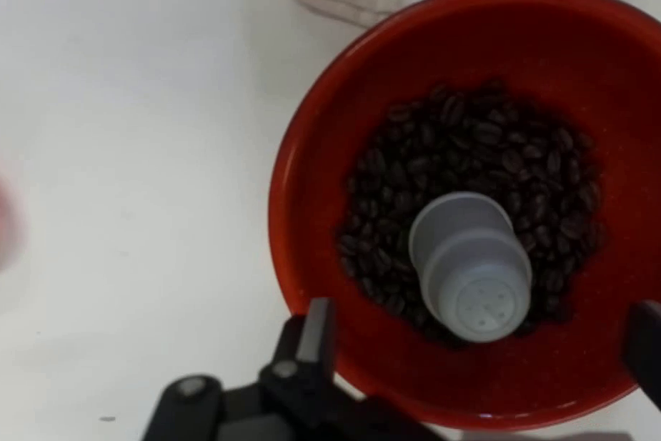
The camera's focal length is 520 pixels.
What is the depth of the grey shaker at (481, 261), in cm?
18.3
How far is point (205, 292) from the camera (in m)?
0.268
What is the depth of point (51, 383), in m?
0.295
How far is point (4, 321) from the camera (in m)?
0.283
